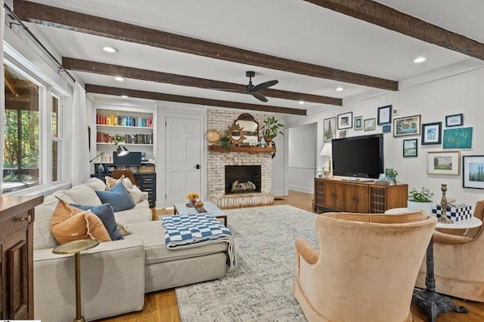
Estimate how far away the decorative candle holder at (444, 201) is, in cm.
200.8
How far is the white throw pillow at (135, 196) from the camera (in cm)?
423.8
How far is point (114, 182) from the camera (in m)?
4.19
